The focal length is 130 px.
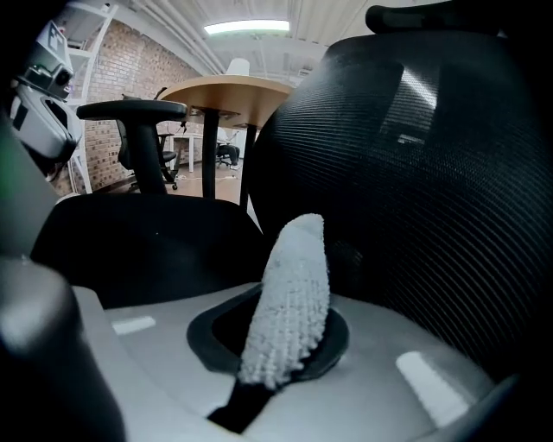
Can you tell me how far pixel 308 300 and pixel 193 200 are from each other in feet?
0.840

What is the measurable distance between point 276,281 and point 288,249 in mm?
26

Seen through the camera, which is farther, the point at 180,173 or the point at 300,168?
the point at 180,173

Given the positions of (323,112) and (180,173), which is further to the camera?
(180,173)

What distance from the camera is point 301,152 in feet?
0.475

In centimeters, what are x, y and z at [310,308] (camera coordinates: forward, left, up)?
(6.2, -1.9, -4.9)

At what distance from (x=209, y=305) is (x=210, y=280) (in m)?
0.063

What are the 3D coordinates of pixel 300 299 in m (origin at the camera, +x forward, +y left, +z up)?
(0.066, -0.014, -0.046)

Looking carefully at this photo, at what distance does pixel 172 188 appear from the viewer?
1.390 meters

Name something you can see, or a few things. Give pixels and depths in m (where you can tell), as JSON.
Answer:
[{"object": "mesh backrest", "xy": [432, 173]}, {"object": "cloth", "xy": [294, 280], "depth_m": 0.076}]

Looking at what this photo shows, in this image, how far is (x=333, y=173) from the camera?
0.114 metres

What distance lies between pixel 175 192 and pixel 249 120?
1256 mm

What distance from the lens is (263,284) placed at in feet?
0.292

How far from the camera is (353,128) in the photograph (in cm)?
9.8

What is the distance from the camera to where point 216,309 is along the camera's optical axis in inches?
2.40

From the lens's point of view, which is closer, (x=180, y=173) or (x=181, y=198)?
(x=181, y=198)

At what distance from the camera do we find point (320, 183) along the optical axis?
4.90 inches

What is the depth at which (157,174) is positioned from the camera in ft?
0.681
